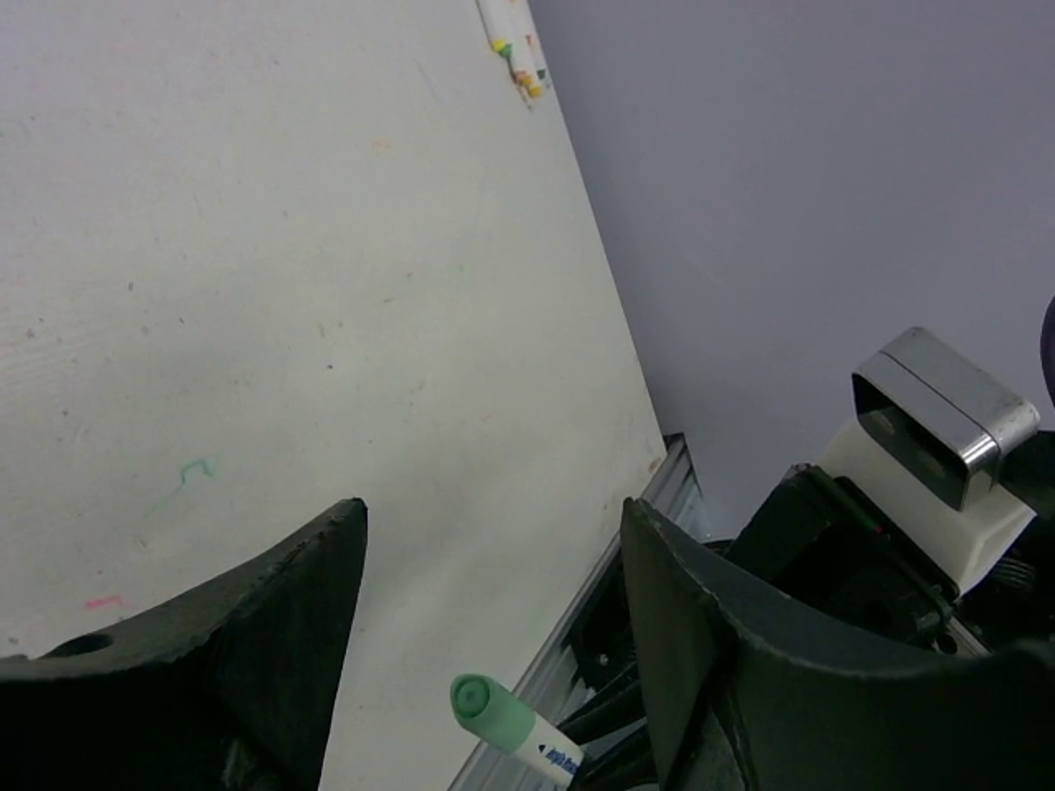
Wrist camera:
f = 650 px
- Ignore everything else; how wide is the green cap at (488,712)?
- roughly 13 millimeters
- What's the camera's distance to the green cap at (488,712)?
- roughly 154 millimeters
